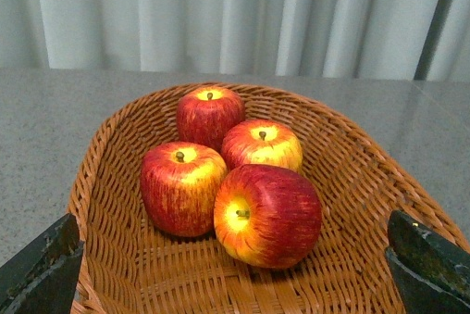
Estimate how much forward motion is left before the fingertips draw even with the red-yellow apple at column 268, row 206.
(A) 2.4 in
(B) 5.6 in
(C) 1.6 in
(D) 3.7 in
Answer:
(D) 3.7 in
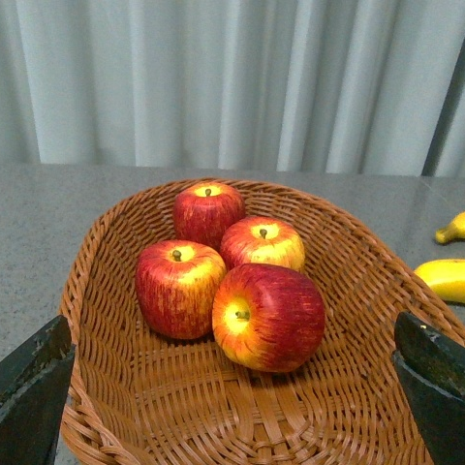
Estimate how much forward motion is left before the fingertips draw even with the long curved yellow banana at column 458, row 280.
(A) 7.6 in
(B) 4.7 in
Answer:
(A) 7.6 in
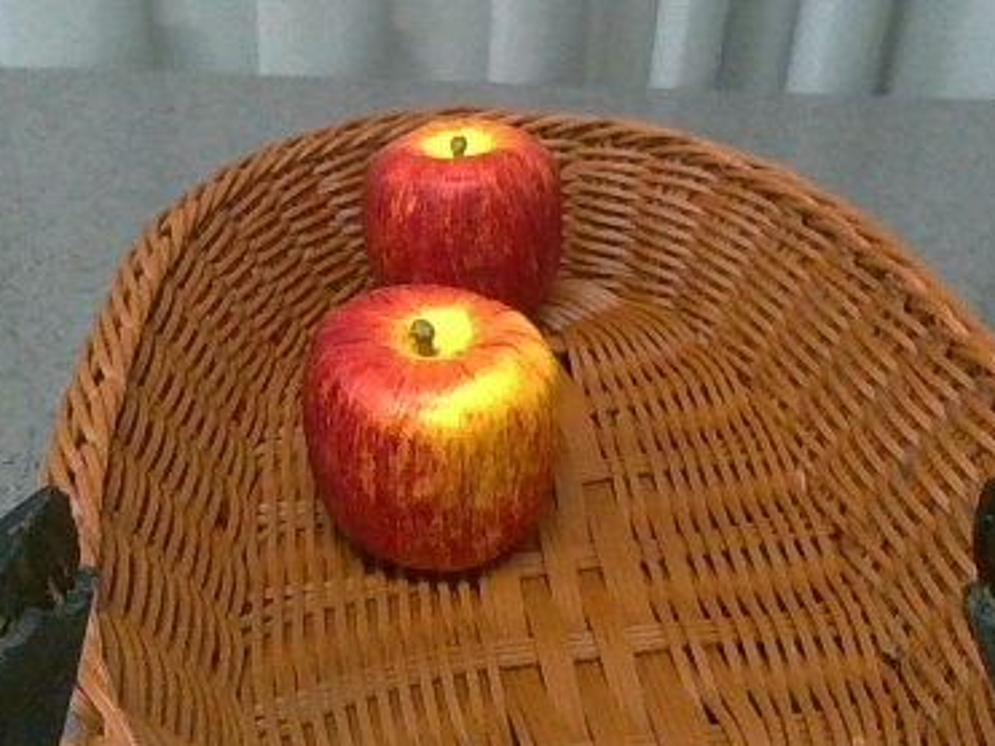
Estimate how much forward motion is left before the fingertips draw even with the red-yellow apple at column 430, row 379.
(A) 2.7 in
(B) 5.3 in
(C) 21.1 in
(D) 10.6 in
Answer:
(B) 5.3 in
